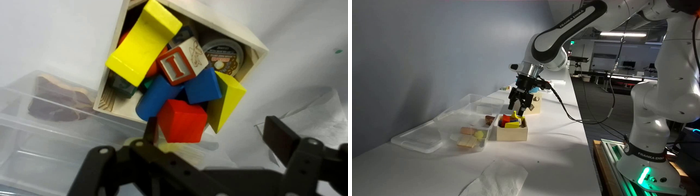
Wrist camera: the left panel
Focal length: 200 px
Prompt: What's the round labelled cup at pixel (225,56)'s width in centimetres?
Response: 3.3 cm

